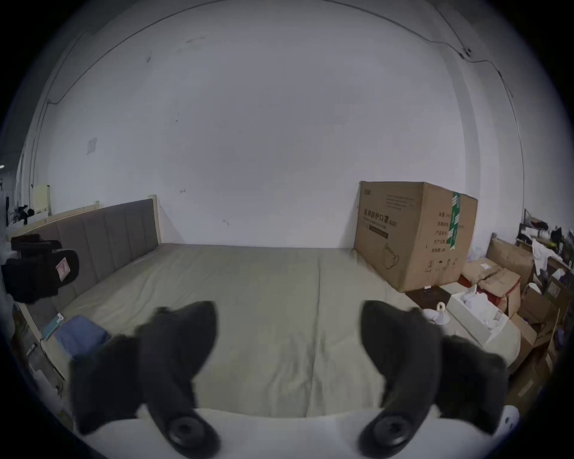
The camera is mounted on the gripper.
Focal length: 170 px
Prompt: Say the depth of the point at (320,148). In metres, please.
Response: About 1.016 meters.

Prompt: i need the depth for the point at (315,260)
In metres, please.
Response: About 0.962 meters.

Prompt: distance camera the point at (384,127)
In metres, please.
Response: About 0.958 meters.

